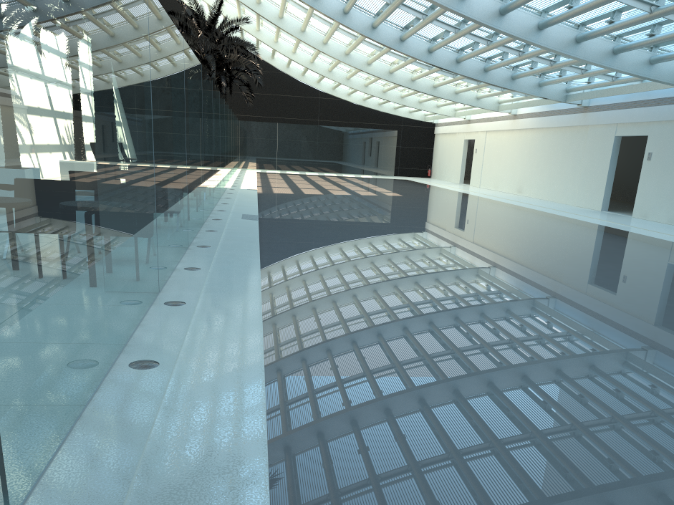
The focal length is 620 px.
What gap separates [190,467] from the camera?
281cm

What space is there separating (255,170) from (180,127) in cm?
2992

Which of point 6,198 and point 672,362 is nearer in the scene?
point 6,198

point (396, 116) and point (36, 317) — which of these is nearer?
point (36, 317)

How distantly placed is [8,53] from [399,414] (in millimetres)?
2563

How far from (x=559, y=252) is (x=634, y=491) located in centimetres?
842

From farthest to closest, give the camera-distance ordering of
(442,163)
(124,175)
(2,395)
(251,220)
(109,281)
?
(442,163) > (251,220) > (124,175) > (109,281) > (2,395)

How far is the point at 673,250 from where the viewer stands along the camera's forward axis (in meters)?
12.0

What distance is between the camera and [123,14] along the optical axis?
4.68m

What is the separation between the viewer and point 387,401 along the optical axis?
3.79m

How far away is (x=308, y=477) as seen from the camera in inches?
110

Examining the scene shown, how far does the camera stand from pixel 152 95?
19.3 feet

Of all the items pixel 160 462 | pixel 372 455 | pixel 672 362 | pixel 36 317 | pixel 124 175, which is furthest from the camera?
pixel 672 362

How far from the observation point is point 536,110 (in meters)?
25.8

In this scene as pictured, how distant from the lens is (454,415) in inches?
143

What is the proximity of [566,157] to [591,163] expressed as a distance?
1.90m

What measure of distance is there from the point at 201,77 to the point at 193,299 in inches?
250

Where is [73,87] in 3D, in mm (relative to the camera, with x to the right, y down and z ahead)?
(-1330, -819, 3351)

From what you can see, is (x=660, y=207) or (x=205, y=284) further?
(x=660, y=207)

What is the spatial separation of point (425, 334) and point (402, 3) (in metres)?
13.6

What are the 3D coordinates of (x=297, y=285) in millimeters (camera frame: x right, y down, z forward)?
(-442, 371, 7042)

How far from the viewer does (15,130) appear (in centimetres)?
252

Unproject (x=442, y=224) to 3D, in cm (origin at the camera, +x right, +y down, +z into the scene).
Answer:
(235, -60, 1425)
